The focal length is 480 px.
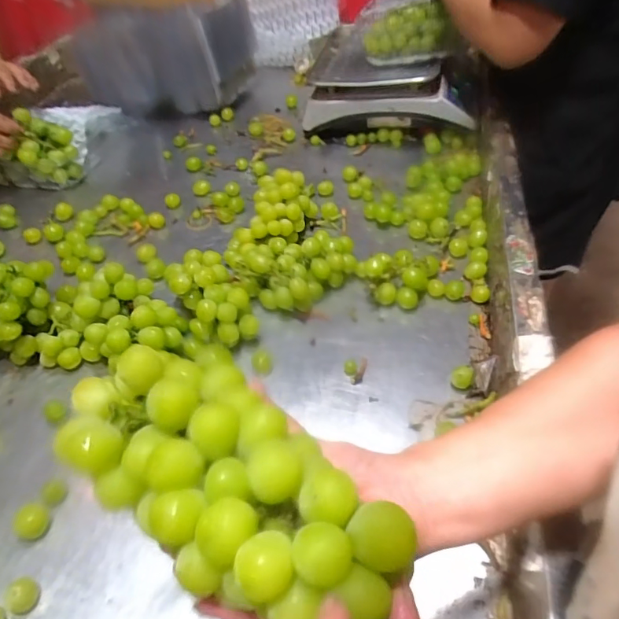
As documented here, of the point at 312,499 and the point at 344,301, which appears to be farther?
the point at 344,301

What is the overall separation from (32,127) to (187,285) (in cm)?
52.4

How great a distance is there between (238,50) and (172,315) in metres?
0.668

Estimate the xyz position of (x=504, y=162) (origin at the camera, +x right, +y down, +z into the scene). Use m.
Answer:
(0.289, -0.218, 0.703)

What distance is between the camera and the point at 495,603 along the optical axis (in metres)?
0.377

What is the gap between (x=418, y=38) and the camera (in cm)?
81.2

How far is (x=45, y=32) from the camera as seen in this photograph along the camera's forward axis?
1621 millimetres

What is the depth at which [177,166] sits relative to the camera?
3.019ft

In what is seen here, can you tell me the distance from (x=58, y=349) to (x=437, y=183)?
0.612m

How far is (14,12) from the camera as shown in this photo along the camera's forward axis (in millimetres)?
1563

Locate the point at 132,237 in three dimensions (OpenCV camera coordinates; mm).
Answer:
(-262, -107, 701)

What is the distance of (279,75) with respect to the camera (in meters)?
1.132

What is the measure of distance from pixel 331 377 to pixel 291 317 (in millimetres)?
106

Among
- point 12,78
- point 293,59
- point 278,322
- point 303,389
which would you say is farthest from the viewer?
point 293,59

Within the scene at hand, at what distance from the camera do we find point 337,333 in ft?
1.937

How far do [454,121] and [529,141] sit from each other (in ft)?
0.450

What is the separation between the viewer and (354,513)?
0.658 ft

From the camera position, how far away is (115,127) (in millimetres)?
1004

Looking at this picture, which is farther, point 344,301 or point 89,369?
point 344,301

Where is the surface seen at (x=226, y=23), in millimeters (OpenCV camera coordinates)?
(-157, -545, 897)

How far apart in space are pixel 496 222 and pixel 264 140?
0.478m

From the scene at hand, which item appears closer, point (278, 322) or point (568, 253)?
point (278, 322)

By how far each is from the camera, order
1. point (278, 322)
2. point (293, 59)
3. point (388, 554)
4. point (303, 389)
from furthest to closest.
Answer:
point (293, 59) → point (278, 322) → point (303, 389) → point (388, 554)
